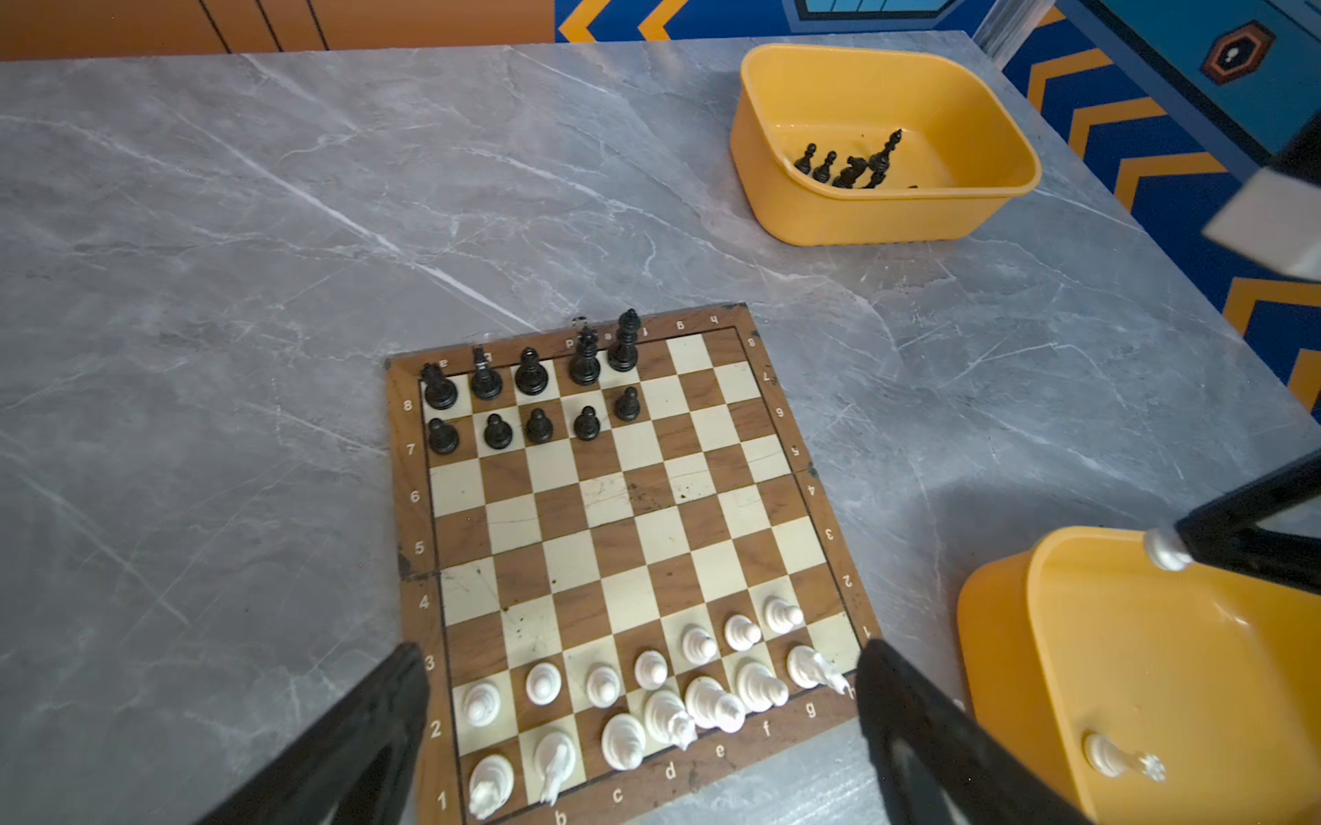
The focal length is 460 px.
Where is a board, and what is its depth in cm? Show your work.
Pixel: (571, 545)
Endpoints: (401, 603), (843, 537)
Size in pixels = √((843 - 401)² + (603 - 537)²) = 447 px
True size ≈ 24.0 cm
Depth = focal length · true size / size in pixels = 460 · 24.0 / 447 = 24.7 cm
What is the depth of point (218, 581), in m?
0.229
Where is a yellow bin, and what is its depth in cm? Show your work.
Pixel: (823, 95)
Endpoints: (885, 51), (885, 242)
Size in pixels = 242 - 51 = 191 px
True size ≈ 17.4 cm
Depth = focal length · true size / size in pixels = 460 · 17.4 / 191 = 41.9 cm
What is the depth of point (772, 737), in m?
0.227
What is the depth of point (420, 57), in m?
0.409
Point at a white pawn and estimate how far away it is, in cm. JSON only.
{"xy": [759, 689], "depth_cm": 22.4}
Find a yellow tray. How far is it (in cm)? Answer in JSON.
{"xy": [1176, 663], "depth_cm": 28.9}
